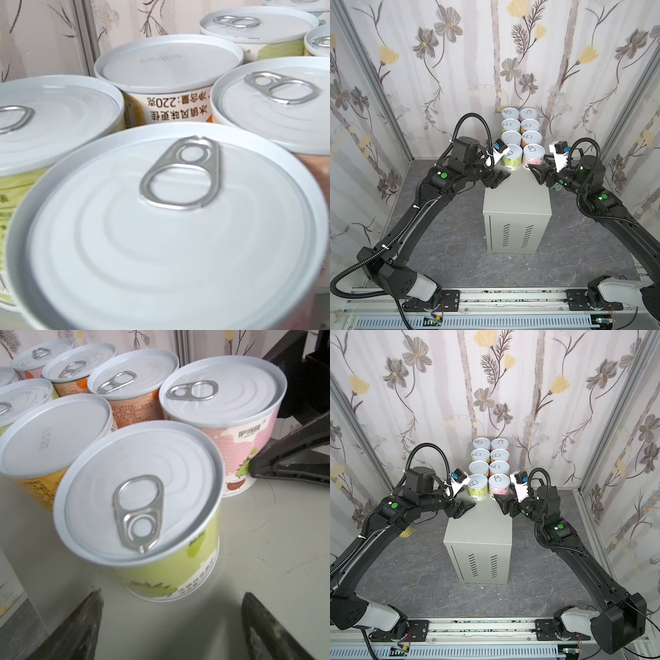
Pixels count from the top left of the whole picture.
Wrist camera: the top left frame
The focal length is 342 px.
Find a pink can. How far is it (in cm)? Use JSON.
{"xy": [170, 244], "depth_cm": 7.7}
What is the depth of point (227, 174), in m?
0.096
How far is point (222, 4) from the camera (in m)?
0.549
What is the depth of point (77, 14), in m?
0.766
